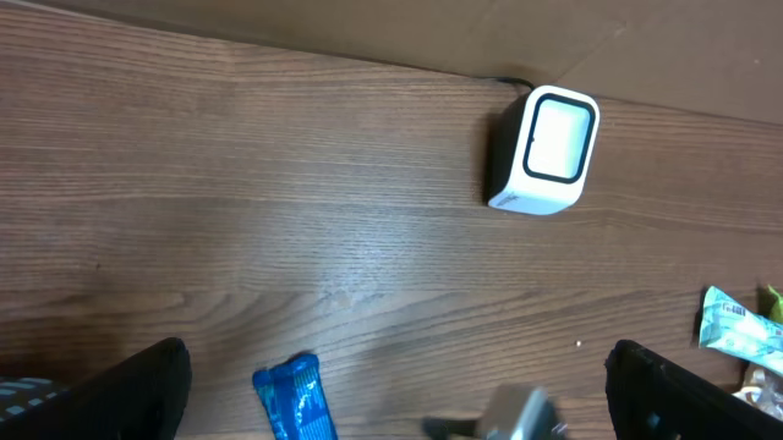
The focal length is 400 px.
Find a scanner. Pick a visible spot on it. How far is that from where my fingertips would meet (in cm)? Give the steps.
Where the fingertips would meet: pixel (390, 361), depth ≈ 9.5 cm
Scanner: pixel (545, 150), depth ≈ 40.3 cm
Ahead = object depth - fingertip depth = 40.3 - 9.5 = 30.8 cm
Right of the fingertips ≈ 15.4 cm
Down from the fingertips ≈ -10.5 cm
Distance = √(ahead² + right² + down²) = √(30.8² + 15.4² + (-10.5)²) = 36.0 cm
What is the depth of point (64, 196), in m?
0.345
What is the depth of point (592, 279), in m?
0.485
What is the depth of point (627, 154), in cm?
53.2
